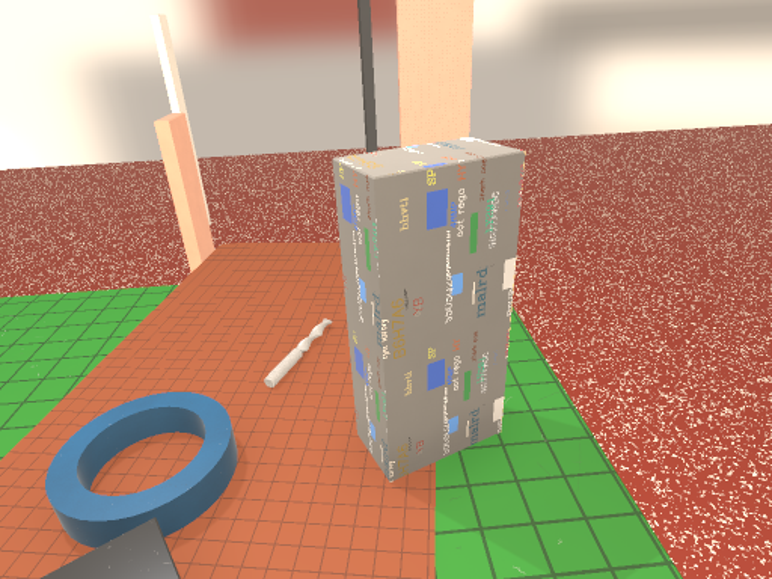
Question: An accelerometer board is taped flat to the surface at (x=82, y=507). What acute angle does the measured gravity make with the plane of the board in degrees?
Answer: 90°

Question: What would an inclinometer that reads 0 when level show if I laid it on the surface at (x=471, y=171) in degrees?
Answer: 90°

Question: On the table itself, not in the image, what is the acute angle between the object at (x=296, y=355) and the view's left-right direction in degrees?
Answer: 68°

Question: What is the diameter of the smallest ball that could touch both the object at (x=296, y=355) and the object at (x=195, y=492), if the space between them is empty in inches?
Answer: 1.9 inches

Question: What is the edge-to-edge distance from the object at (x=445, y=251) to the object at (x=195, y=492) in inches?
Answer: 3.3 inches

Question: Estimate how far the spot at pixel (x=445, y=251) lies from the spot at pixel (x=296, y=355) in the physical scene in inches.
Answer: 8.5 inches

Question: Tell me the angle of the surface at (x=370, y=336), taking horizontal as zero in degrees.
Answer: 90°

